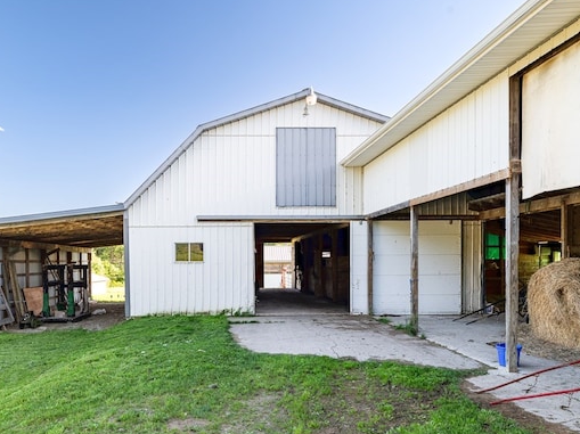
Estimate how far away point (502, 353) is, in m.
4.82
